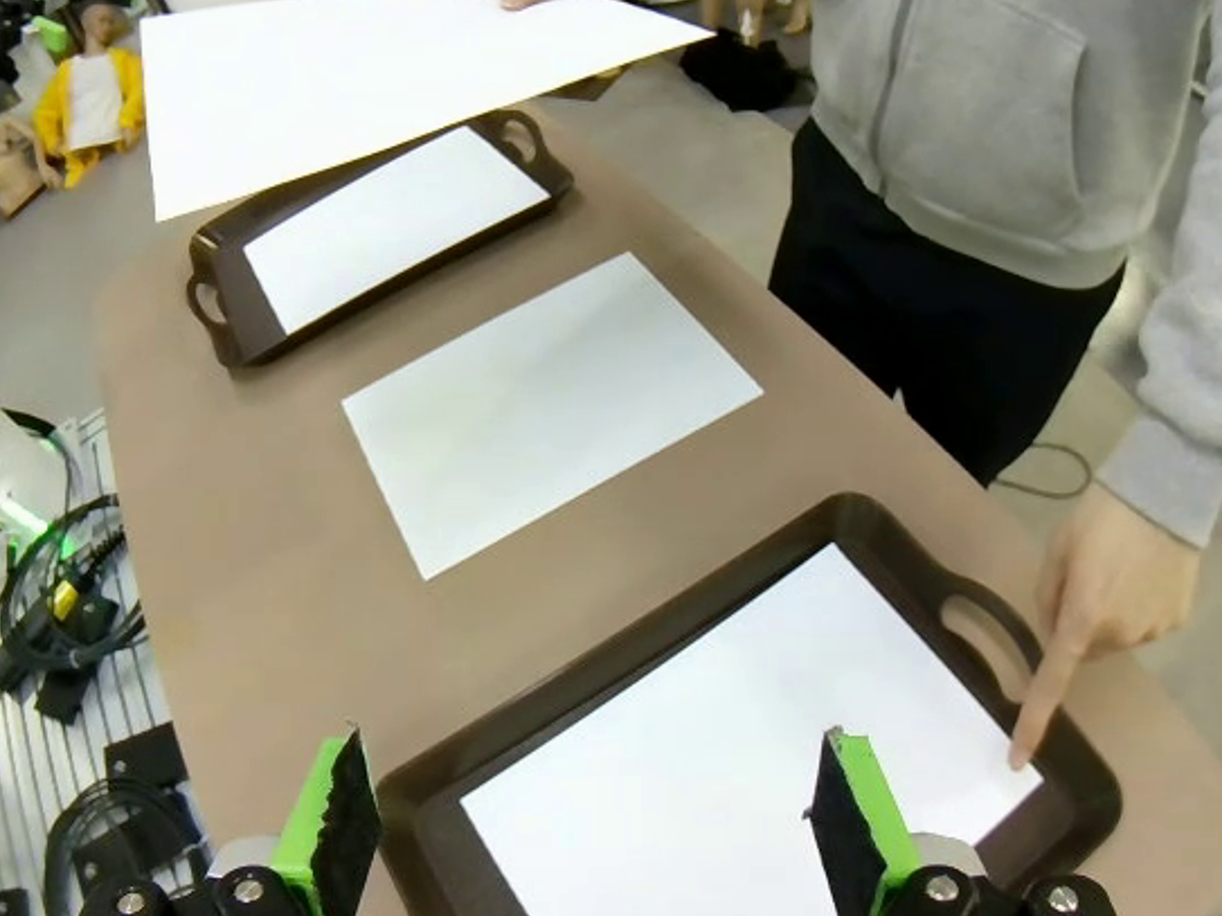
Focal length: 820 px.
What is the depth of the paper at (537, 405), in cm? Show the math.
Real size ≈ 29.1 cm
Opposite edges: (384, 490), (693, 320)
Size in pixels = √((693 − 384)² + (490 − 320)²) = 353 px
Distance = focal length × real size ÷ size in pixels = 820 × 29.1 ÷ 353 = 67.6 cm
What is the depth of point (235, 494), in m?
0.661
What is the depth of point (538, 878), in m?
0.456
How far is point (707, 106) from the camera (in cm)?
235.1
